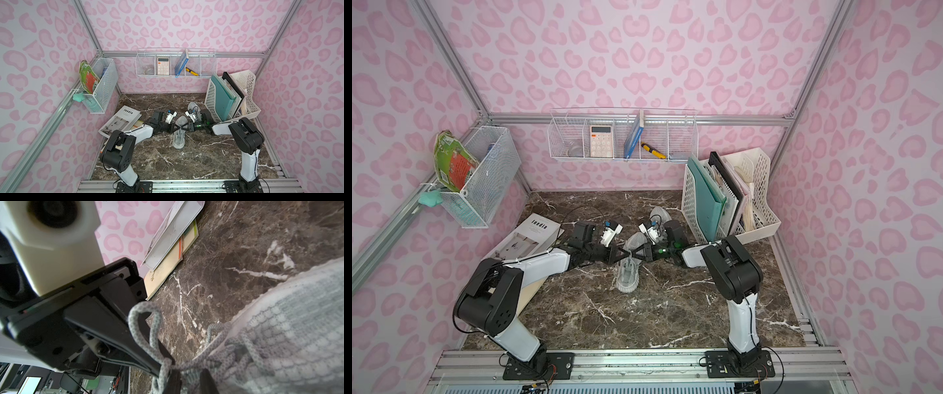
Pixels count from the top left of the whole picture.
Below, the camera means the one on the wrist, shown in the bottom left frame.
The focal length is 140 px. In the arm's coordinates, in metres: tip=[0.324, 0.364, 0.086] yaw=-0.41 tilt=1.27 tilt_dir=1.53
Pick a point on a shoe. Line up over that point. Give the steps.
Shoe: pixel (310, 336)
Where the gripper would land: (188, 378)
Gap right in the image ≈ 0.068 m
Gap up in the image ≈ 0.023 m
Image right, in the arm's axes = (cos(yaw), sin(yaw)) = (cos(-0.41), sin(-0.41)) = (0.917, -0.399)
Image up, in the arm's axes = (-sin(yaw), cos(yaw)) = (0.399, 0.917)
Move = gap right × image right + gap up × image up = 0.068 × (0.917, -0.399) + 0.023 × (0.399, 0.917) = (0.072, -0.006) m
New position = tip + move = (0.324, 0.364) + (0.072, -0.006) = (0.396, 0.358) m
Length of the move = √(0.072² + (-0.006)²) = 0.072 m
Lined up already (within 0.02 m)? 0.072 ≥ 0.02, so no
